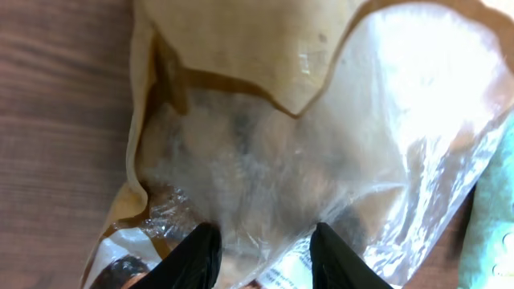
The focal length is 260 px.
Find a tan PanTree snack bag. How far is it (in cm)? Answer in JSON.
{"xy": [322, 107], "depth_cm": 10.5}
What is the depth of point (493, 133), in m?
0.120
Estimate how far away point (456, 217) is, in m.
0.141
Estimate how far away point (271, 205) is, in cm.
10.7
